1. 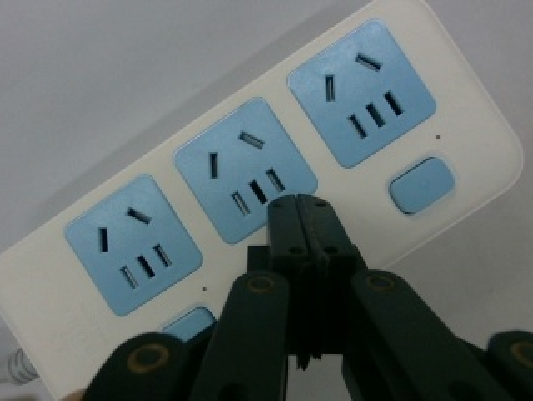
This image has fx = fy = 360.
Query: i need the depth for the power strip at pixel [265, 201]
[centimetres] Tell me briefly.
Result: It's 11.1 cm away.
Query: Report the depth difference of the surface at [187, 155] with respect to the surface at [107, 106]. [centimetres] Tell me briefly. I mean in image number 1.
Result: -3.2 cm.
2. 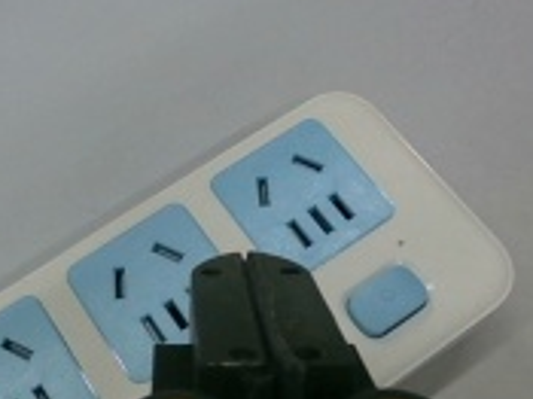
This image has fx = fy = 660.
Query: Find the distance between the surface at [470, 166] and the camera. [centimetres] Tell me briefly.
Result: Its depth is about 20.9 cm.
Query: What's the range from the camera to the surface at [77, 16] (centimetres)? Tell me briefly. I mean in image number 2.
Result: Approximately 22.8 cm.
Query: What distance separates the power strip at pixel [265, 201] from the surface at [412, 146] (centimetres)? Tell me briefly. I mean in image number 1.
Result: They're about 4.7 cm apart.
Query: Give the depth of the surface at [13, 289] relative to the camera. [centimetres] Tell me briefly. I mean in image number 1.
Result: 11.6 cm from the camera.
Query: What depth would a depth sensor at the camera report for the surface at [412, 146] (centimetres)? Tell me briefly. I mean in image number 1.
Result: Around 10.8 cm.
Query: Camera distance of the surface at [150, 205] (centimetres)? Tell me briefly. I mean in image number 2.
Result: Around 16.5 cm.
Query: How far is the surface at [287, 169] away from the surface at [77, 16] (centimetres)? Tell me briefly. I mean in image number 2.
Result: About 10.6 cm, straight-line.
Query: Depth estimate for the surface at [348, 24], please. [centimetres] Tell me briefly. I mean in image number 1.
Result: Looks like 11.0 cm.
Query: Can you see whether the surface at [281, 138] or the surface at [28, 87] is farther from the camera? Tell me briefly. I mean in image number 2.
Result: The surface at [28, 87], it's more distant.
